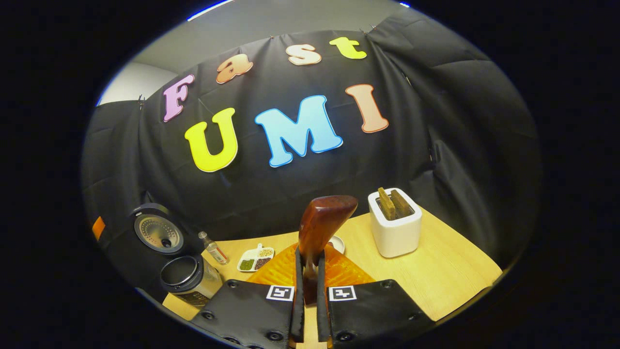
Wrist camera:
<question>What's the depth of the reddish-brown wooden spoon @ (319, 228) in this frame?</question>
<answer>8.8cm</answer>
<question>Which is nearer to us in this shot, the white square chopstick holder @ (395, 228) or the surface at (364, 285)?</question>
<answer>The surface at (364, 285)</answer>
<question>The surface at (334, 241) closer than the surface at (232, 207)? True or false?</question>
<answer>True</answer>
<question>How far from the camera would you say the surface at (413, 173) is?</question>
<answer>71.3cm</answer>
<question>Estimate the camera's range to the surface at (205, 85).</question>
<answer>59.7cm</answer>
